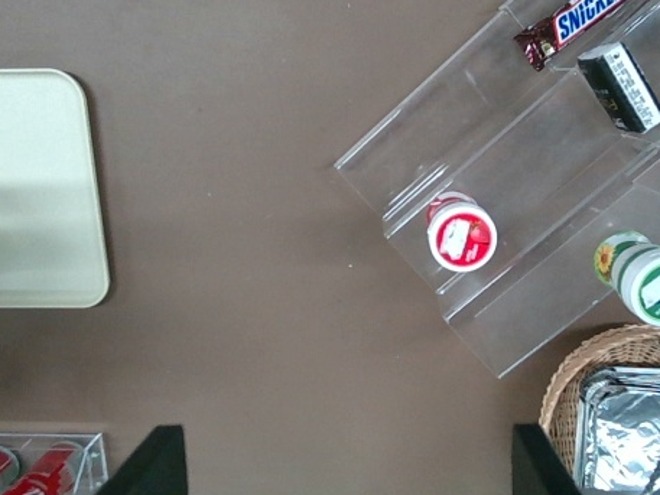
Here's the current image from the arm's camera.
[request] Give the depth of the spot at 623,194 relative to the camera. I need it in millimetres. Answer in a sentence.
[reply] From the lens, the spot at 623,194 is about 548 mm away.
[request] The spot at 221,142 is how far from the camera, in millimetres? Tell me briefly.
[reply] The spot at 221,142 is at a depth of 612 mm.
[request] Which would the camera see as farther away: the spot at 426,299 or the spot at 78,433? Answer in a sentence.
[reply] As for the spot at 426,299 and the spot at 78,433, the farther away is the spot at 78,433.
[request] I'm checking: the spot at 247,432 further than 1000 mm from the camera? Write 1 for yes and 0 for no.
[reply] 0
